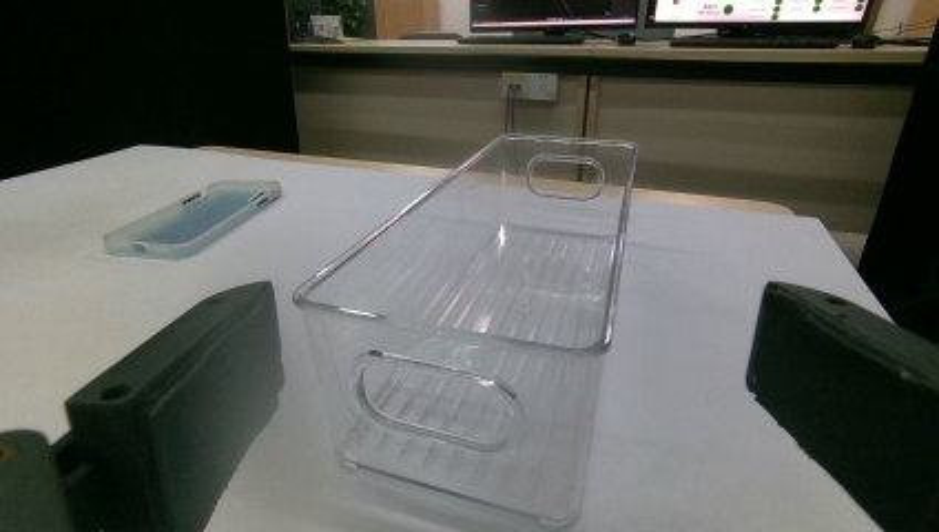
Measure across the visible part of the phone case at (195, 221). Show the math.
Actual size ≈ 15.3 cm
Opposite edges: (124, 256), (278, 182)
Apparent size = sqrt((278 - 124)^2 + (256 - 182)^2) = 171 px
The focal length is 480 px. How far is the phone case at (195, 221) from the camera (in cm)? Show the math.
Distance = focal length * actual size / apparent size = 480 * 15.3 / 171 = 42.9 cm
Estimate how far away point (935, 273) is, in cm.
105.8
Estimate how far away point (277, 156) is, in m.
0.664
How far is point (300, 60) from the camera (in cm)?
156.4
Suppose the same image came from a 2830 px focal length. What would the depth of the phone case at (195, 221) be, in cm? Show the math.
Distance = focal length * actual size / apparent size = 2830 * 15.3 / 171 = 253.2 cm
